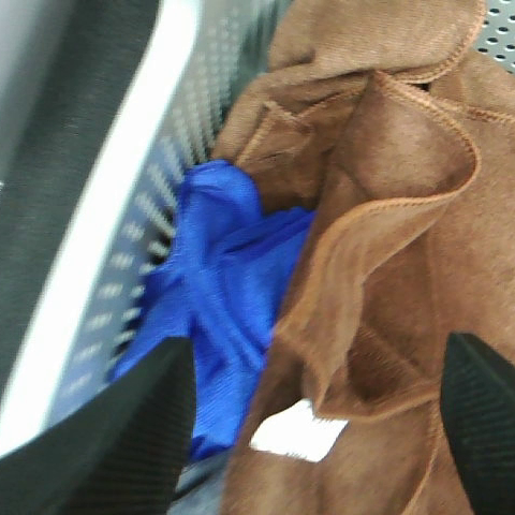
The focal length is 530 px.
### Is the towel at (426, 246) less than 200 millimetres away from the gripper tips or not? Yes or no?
yes

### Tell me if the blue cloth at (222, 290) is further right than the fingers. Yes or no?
no

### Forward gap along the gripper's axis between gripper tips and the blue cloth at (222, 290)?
Measured along the approach axis, the fingertips are short of the blue cloth at (222, 290) by 9.5 centimetres.

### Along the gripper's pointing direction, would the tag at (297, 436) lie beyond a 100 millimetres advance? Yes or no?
no

